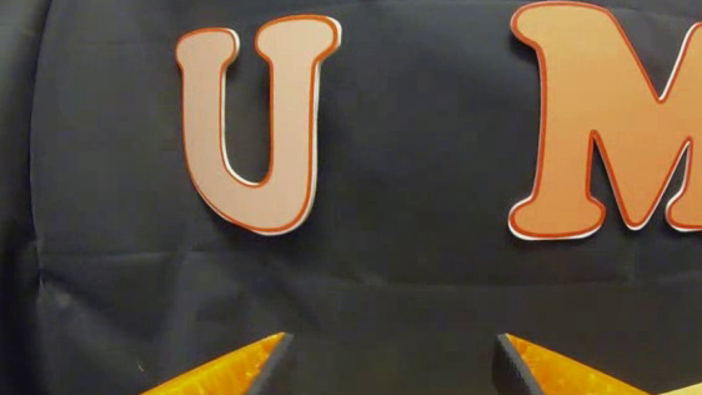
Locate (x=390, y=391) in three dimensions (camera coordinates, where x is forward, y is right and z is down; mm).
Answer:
(575, 54, 357)

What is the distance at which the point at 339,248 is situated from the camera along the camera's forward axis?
51.7 centimetres

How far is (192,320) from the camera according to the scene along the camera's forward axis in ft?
2.05

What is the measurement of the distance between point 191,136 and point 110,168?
0.492 ft

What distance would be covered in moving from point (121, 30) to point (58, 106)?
0.560 feet

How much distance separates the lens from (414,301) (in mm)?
508

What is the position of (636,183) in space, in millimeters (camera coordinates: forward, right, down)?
(377, 327, -14)

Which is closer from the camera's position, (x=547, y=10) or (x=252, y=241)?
(x=547, y=10)

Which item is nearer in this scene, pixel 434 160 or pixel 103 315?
pixel 434 160

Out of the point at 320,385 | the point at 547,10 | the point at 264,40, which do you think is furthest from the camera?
the point at 320,385

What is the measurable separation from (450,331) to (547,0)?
487 millimetres

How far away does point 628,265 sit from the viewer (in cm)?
41.2

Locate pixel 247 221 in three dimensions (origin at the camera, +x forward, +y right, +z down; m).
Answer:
(0.544, -0.144, 0.039)

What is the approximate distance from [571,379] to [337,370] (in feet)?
1.80

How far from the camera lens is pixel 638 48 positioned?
337 millimetres

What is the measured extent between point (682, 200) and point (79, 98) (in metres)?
0.86

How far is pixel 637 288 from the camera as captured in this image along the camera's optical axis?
1.369ft

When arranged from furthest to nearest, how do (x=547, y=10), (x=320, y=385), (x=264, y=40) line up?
(x=320, y=385)
(x=264, y=40)
(x=547, y=10)

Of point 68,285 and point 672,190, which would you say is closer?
point 672,190

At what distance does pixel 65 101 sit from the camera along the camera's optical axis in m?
0.50

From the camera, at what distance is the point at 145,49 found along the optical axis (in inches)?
21.16

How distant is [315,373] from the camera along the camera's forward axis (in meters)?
0.60

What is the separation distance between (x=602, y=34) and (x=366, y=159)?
12.77 inches
